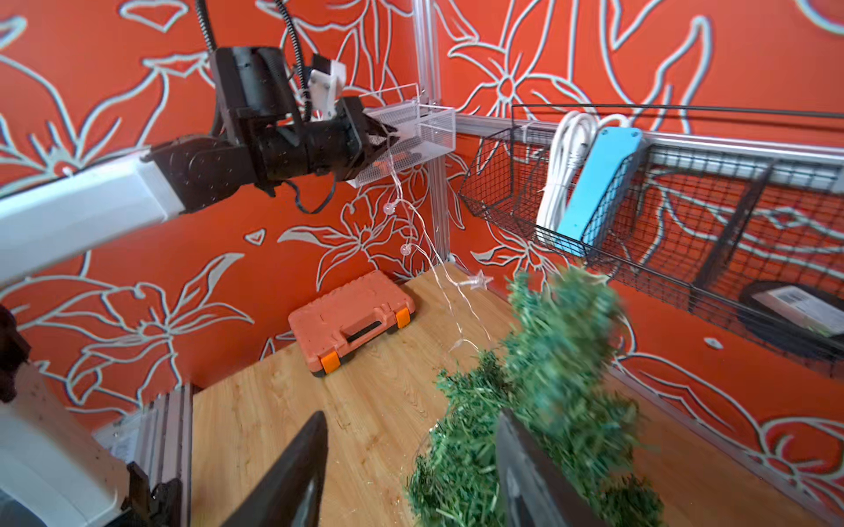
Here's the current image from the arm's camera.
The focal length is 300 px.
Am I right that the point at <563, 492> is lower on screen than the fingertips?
Yes.
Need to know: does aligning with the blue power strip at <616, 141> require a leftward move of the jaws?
No.
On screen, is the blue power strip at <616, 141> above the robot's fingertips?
Yes.
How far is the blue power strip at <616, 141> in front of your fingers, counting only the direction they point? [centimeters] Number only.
33.8
